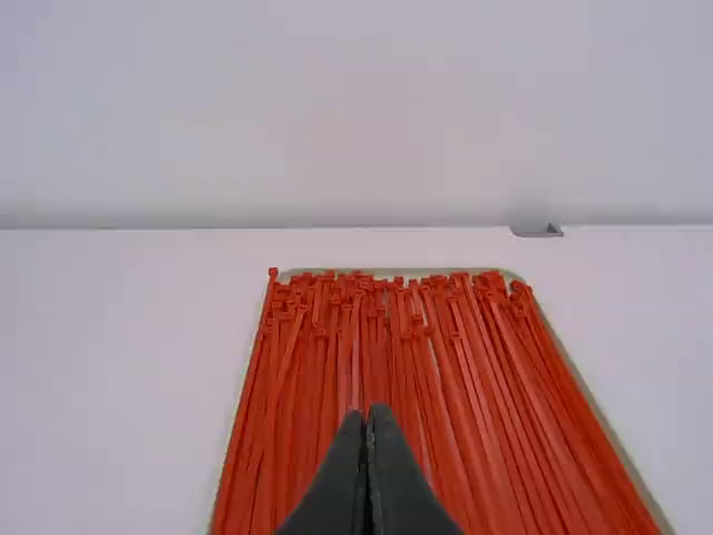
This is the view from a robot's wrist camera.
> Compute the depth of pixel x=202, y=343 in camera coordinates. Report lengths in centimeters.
37.5
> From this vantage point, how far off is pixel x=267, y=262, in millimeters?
490
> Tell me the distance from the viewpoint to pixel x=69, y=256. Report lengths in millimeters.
490
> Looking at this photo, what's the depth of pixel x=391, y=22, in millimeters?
466
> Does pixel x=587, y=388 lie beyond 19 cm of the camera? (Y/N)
Y
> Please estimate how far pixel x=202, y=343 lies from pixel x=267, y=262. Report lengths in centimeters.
13.9
